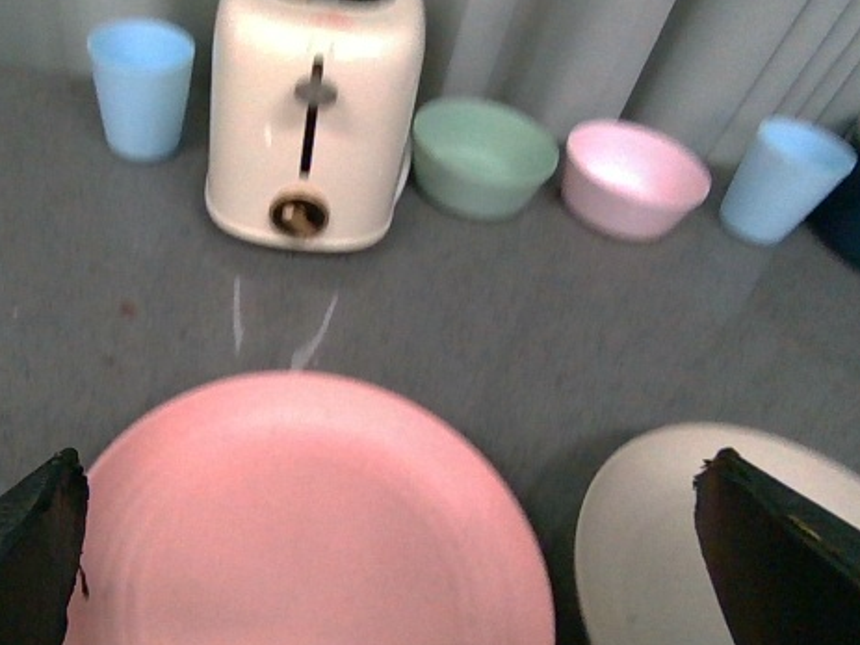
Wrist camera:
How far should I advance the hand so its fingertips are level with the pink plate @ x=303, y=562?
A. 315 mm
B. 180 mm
B.
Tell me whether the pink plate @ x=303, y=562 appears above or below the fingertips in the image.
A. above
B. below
B.
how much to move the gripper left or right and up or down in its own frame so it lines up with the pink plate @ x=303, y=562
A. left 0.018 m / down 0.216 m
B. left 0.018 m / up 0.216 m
A.
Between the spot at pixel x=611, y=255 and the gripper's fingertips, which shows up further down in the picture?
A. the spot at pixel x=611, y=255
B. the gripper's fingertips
B.
